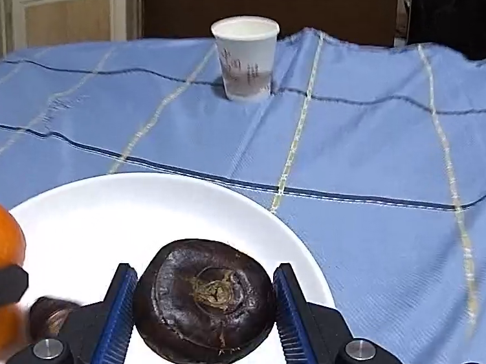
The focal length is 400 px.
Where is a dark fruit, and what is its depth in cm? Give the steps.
Pixel: (205, 300)
Endpoints: (144, 273), (264, 338)
Span in the image = sqrt((264 - 144)^2 + (338 - 273)^2) = 136 px
Physical span ≈ 3.9 cm
Depth = focal length * physical span / span in the image = 400 * 3.9 / 136 = 11.5 cm
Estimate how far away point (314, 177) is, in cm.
34.0
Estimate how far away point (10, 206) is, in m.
0.336
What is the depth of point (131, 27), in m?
1.266
